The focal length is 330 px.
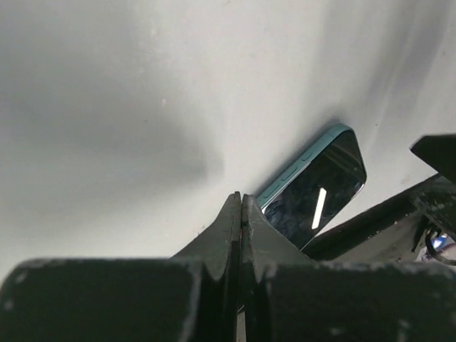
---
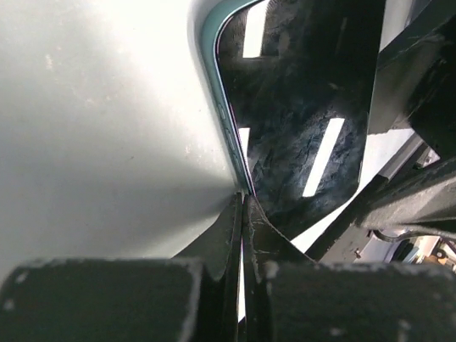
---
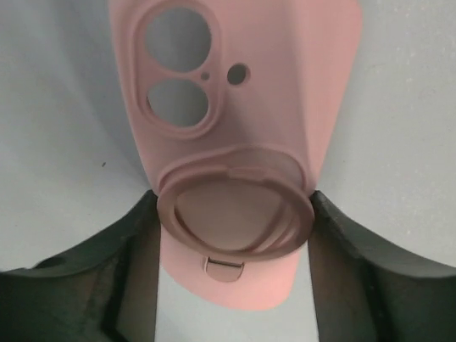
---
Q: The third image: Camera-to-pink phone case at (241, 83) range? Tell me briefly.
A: About 11.1 cm from the camera.
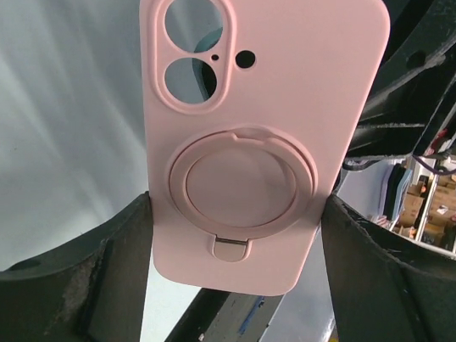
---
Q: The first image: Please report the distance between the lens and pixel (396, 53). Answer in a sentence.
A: Its depth is about 19.8 cm.
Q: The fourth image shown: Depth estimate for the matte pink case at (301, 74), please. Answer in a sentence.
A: I'd estimate 10.3 cm.
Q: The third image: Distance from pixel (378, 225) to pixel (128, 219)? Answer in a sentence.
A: I get 12.2 cm.
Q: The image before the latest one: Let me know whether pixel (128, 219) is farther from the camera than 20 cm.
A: nope
